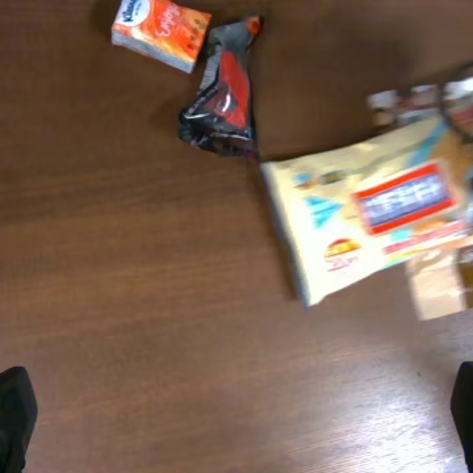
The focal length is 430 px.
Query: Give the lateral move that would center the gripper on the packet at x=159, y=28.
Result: Probably 0.073 metres left.
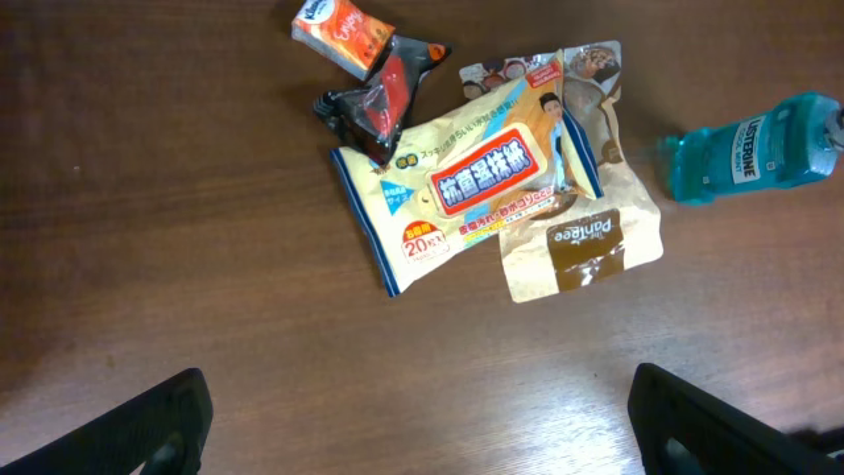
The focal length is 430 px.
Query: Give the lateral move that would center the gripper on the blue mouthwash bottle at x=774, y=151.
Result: Probably 0.291 metres right.
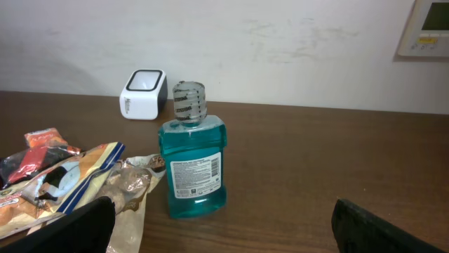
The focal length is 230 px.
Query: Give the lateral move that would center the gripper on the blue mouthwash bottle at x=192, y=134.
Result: Probably 0.032 metres left.
